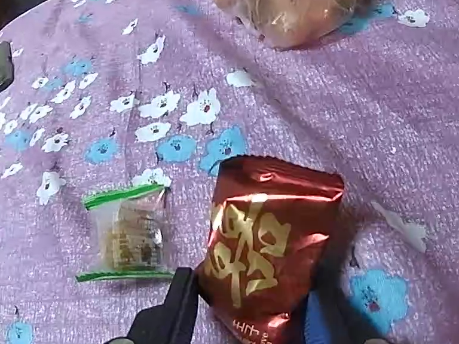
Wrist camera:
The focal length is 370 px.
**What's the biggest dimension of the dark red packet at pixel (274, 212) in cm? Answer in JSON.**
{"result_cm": 5.8}

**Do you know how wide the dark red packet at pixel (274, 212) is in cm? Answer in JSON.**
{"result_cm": 3.3}

